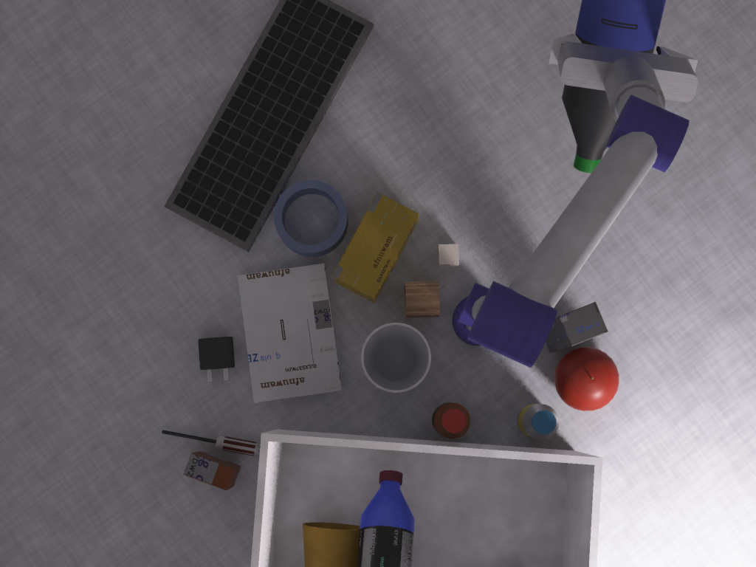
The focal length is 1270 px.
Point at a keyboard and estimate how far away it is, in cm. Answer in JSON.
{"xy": [269, 118], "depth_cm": 173.1}
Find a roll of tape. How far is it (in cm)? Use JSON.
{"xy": [304, 190], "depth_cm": 170.5}
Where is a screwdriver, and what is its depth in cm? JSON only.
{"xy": [225, 443], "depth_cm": 169.0}
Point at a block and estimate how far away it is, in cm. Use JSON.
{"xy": [448, 255], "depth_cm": 170.2}
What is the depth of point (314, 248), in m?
1.682
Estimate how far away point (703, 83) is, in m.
1.749
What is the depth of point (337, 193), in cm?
168.9
